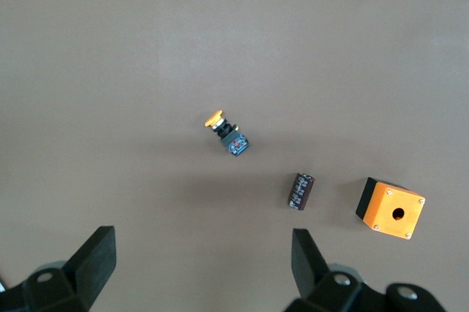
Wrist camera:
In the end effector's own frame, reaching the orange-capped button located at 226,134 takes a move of 0.6 in to the right, 0.2 in up and 14.0 in forward.
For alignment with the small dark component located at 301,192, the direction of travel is right.
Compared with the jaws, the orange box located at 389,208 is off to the right.
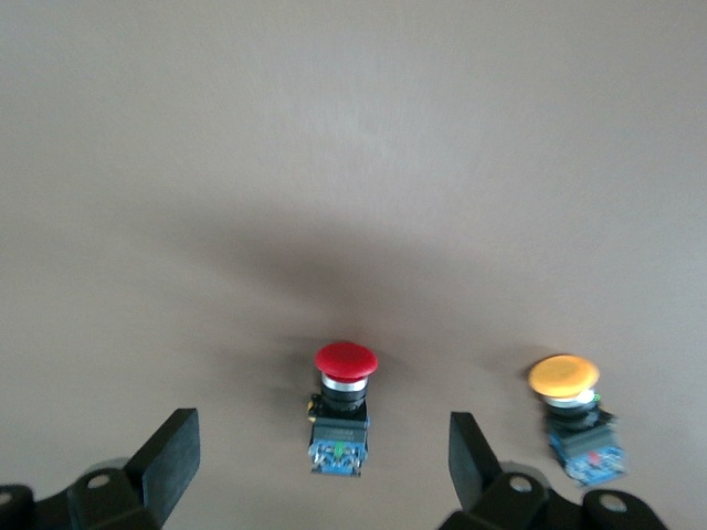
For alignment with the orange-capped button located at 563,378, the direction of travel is right.
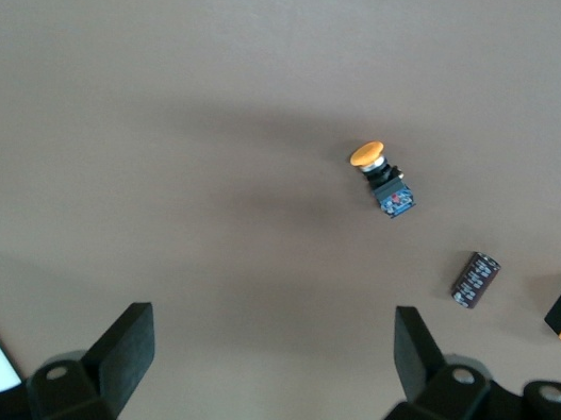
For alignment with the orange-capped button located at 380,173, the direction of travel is right.
